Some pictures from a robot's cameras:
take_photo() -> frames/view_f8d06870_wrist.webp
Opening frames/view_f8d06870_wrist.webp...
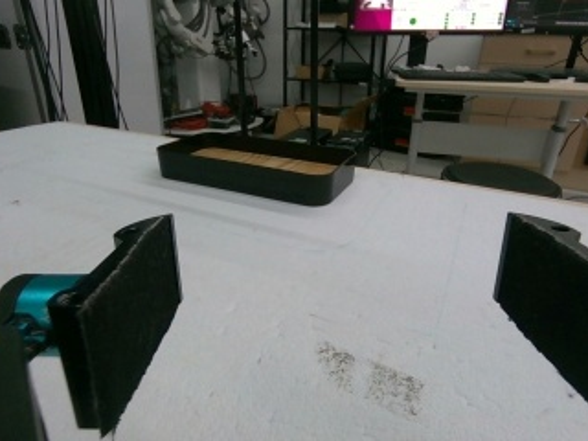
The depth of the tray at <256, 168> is 37.3 cm.
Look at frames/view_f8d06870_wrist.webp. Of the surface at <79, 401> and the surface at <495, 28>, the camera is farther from the surface at <495, 28>.
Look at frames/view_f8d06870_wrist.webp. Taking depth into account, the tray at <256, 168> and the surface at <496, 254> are 21.4 cm apart.
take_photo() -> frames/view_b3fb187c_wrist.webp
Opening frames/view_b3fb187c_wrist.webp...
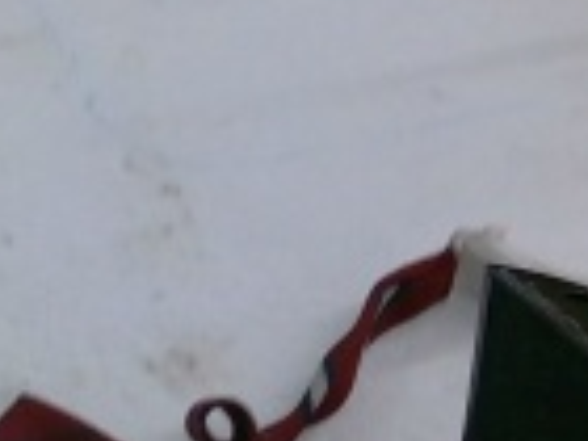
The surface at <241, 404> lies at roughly 16.5 cm from the camera.
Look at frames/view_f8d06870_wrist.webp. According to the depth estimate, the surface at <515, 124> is 234.1 cm from the camera.
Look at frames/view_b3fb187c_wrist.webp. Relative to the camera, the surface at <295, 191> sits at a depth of 22.4 cm.
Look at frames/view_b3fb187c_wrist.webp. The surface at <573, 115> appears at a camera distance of 26.1 cm.
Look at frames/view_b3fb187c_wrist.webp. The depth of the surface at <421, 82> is 26.7 cm.
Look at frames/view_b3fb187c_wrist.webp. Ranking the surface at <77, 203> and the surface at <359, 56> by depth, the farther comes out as the surface at <359, 56>.
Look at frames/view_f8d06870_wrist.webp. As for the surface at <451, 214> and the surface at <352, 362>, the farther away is the surface at <451, 214>.
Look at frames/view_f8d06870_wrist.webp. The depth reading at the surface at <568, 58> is 159.4 cm.
